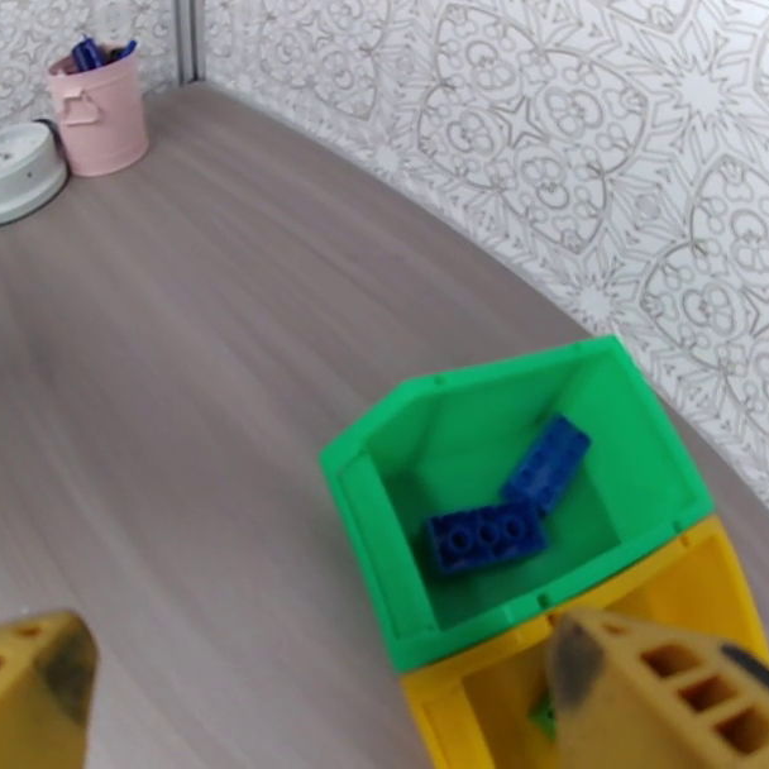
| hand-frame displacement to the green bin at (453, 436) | 0.068 m right, 0.071 m down, 0.188 m forward |
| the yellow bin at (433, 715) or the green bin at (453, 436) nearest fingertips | the yellow bin |
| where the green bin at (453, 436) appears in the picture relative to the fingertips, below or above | above |
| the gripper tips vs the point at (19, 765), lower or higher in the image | higher |
